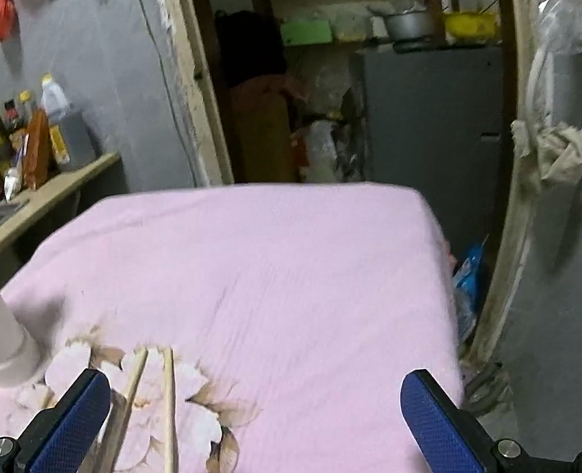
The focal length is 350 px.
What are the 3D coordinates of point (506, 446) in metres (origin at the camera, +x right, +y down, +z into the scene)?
(0.056, 0.049, 0.063)

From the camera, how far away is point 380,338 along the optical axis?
0.217 meters

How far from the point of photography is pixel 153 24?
59.2cm

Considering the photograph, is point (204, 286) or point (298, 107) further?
point (298, 107)

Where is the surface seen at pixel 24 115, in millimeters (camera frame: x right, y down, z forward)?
(-713, -362, 716)

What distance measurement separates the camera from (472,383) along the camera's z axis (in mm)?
888

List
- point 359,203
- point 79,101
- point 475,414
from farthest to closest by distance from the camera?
point 475,414 > point 79,101 > point 359,203

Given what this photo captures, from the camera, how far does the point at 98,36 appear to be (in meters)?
0.608

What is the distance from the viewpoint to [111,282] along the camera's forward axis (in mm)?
294

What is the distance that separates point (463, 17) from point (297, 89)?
3.121ft

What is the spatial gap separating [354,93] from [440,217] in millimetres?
570

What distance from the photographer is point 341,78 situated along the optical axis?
5.685 ft

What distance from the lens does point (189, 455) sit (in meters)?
0.155

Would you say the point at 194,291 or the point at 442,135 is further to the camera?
the point at 442,135

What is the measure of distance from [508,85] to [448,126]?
330 mm

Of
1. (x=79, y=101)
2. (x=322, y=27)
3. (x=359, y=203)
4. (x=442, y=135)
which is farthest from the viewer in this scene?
(x=322, y=27)

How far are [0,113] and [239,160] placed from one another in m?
0.752

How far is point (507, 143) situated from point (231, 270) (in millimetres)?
726

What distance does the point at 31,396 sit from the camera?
0.616 feet

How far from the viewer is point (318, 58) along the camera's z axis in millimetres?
1698

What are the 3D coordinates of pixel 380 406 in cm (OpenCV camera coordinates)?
(5.3, 9.3, 17.5)

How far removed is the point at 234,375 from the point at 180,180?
665 mm

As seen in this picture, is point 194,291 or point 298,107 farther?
point 298,107
